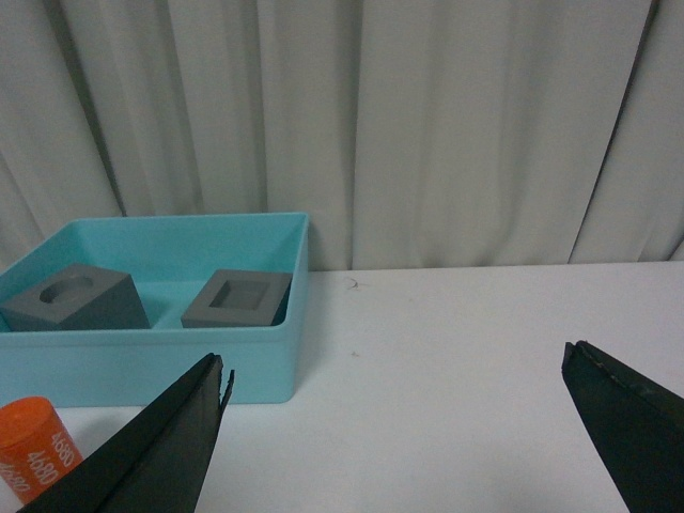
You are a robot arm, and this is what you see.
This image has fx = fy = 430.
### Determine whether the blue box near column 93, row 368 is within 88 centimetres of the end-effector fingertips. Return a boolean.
true

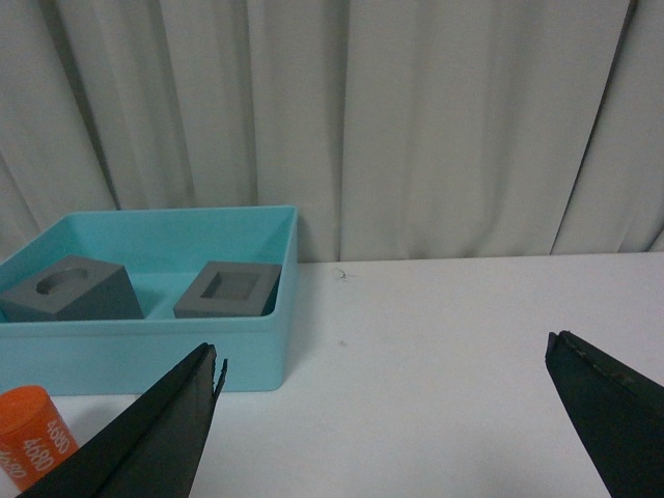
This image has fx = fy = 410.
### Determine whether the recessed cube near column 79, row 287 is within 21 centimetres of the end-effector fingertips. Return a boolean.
false

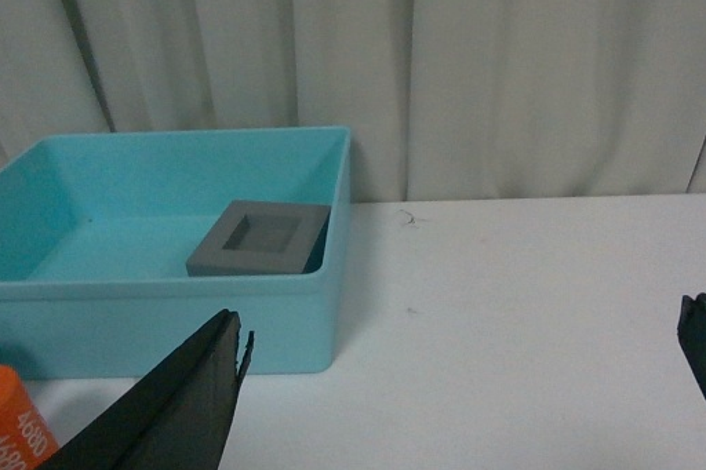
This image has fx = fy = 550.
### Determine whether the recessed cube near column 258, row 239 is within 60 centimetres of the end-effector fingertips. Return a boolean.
true

